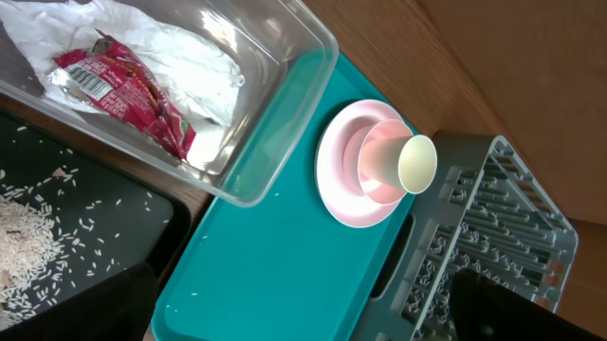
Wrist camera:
Image-frame vertical shift to point the fingers at the crinkled red printed snack wrapper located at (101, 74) - Up
sideways alignment to the crinkled red printed snack wrapper - 160 mm to the left
camera range to the crinkled red printed snack wrapper - 241 mm
